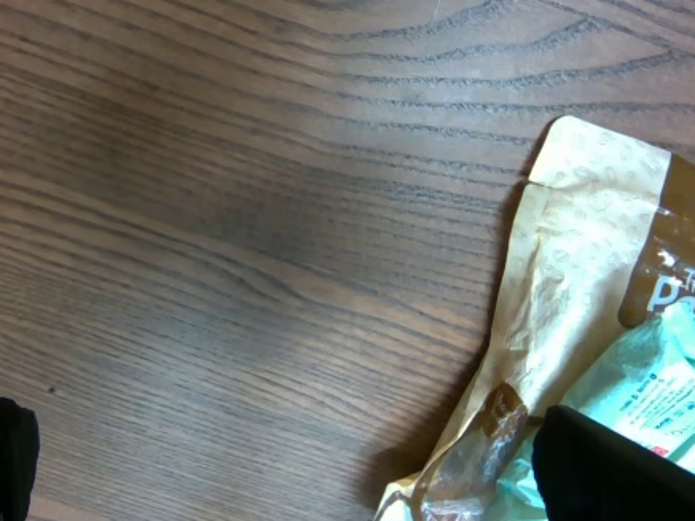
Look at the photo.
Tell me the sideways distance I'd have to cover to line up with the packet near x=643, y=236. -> From here, 13.8 centimeters right.
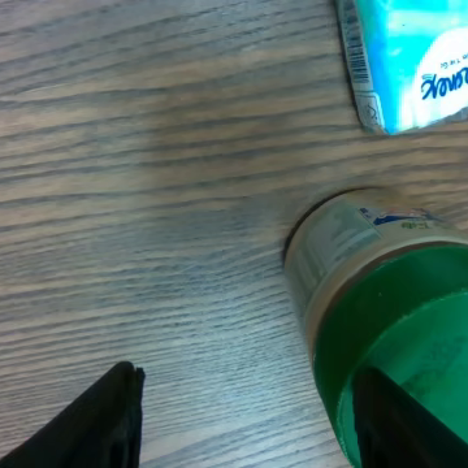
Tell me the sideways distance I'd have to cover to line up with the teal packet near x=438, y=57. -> From here, 5.5 centimeters right.
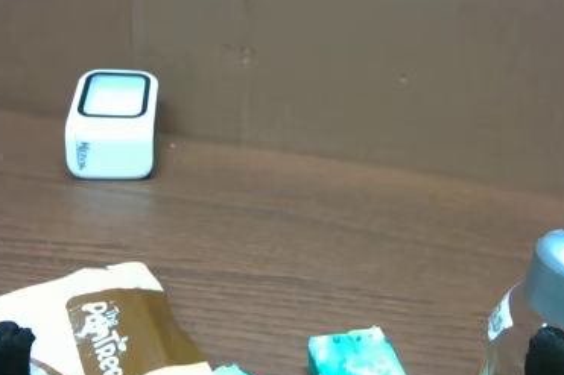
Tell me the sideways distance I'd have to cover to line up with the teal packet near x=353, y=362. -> From here, 3.7 centimeters right.
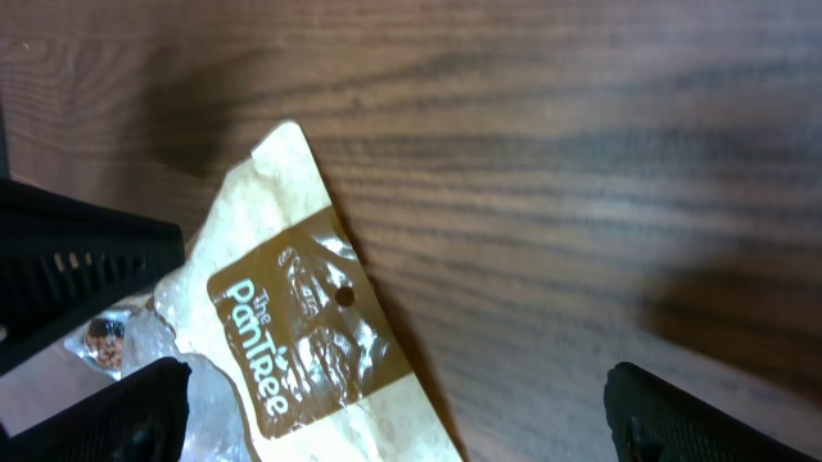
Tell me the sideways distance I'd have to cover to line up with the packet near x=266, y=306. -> From here, 5.5 centimeters left.
